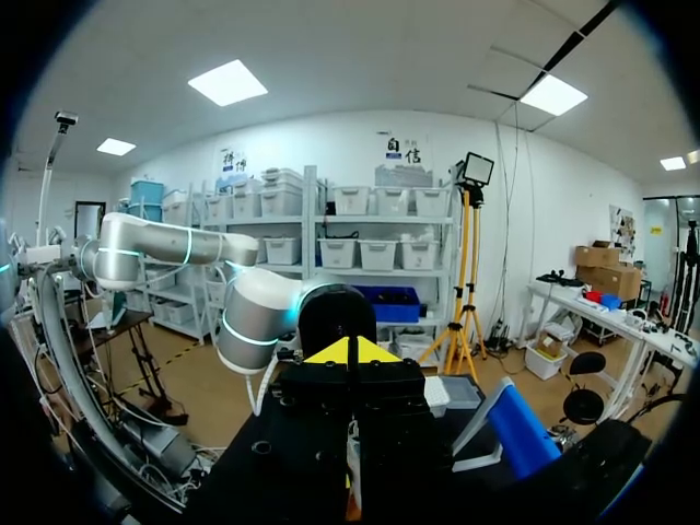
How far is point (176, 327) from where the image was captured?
215.1cm

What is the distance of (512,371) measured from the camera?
5.373ft

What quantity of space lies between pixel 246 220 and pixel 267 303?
1843 millimetres

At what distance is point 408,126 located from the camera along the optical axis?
216.4cm

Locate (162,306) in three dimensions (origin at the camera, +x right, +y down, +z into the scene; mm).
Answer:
(-2561, 676, 2223)

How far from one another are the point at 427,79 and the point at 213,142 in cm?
269.8

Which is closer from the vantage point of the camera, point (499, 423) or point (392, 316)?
point (499, 423)

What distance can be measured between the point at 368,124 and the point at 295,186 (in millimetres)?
1066

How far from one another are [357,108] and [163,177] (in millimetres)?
3107

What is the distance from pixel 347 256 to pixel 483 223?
152.5 centimetres

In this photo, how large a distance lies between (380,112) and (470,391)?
8.449 feet

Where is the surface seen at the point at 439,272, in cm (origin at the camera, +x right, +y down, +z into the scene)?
(66.7, 13.3, 174.2)

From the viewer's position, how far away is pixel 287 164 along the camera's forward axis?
2339mm

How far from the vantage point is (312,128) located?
2.273m

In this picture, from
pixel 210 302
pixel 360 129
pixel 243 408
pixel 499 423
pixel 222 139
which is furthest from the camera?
pixel 222 139

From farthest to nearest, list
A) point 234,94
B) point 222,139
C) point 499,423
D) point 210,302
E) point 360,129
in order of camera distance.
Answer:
point 222,139 > point 360,129 > point 210,302 > point 234,94 > point 499,423

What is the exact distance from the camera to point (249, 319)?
29.6cm

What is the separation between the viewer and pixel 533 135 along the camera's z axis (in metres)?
1.983

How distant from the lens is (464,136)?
2.105m

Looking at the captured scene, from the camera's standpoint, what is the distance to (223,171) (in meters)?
2.426

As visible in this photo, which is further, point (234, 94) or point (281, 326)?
point (234, 94)

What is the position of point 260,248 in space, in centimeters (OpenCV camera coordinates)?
(-85.8, -6.6, 199.0)

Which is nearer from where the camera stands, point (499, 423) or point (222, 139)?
point (499, 423)
